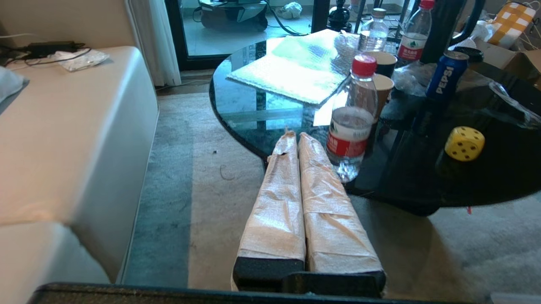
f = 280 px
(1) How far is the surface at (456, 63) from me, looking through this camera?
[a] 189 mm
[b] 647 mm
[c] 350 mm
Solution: b
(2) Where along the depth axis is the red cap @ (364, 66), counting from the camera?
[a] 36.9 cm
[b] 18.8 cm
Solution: a
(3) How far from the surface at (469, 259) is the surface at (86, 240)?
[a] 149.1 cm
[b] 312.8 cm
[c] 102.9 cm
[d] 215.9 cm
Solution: c
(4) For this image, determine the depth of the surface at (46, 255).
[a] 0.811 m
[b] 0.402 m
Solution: b
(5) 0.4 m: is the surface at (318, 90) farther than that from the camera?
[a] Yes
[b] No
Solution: a
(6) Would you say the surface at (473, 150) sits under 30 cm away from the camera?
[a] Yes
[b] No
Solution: b
